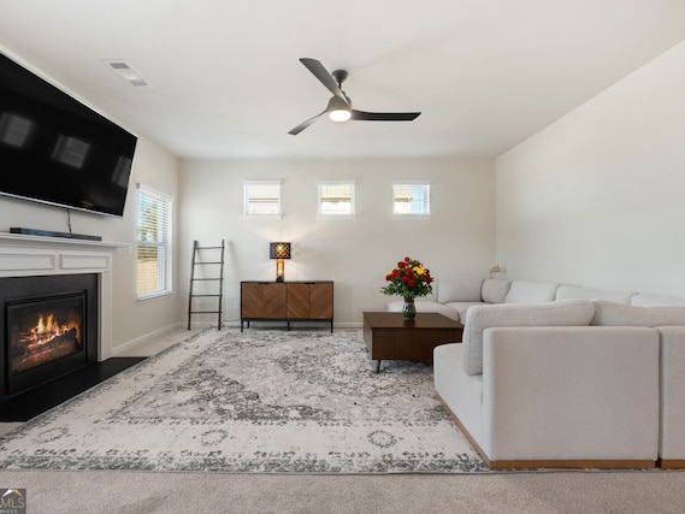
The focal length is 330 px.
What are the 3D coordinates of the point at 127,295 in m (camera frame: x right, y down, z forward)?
(-2.81, 0.50, 4.20)

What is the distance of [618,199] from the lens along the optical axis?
333cm

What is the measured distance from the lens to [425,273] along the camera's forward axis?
370 centimetres

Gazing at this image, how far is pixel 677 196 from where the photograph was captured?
278 centimetres

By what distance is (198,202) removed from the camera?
222 inches

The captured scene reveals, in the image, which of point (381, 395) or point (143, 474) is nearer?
point (143, 474)

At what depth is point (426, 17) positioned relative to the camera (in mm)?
2328

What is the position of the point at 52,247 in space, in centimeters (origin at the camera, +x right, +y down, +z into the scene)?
(-268, -9, 296)

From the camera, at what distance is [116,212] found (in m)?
3.76

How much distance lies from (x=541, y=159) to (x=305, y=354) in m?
4.07

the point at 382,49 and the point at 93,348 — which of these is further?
the point at 93,348

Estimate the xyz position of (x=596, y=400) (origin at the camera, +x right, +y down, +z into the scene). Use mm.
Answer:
(1344, 759, 1775)

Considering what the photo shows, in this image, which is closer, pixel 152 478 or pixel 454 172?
pixel 152 478

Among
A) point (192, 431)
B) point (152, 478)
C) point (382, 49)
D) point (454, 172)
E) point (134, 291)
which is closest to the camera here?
point (152, 478)

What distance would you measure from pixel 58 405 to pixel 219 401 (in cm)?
124

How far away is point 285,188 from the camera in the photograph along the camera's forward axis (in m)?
5.68

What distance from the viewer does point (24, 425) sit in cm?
219

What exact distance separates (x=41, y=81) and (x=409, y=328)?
382 centimetres

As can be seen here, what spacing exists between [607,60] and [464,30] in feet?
4.73

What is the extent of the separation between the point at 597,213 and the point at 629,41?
1631 mm

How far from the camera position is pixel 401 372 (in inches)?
132

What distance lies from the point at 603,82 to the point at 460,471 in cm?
373

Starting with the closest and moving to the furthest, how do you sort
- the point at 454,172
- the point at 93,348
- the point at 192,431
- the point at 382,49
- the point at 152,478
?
1. the point at 152,478
2. the point at 192,431
3. the point at 382,49
4. the point at 93,348
5. the point at 454,172
